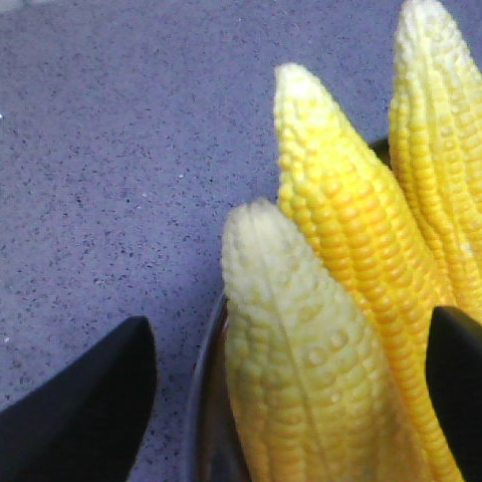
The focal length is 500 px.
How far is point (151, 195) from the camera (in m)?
0.330
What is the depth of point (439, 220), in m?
0.176
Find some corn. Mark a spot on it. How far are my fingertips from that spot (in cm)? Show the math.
Where the fingertips would meet: pixel (288, 344), depth: about 12.0 cm
Corn: pixel (317, 409), depth: about 12.1 cm
Forward = object depth - fingertip depth = 12.1 - 12.0 = 0.1 cm
Right of the fingertips: about 0.7 cm
Down from the fingertips: about 1.6 cm
Straight-line distance = sqrt(forward^2 + right^2 + down^2) = sqrt(0.1^2 + 0.7^2 + 1.6^2) = 1.7 cm
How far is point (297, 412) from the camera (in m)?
0.122
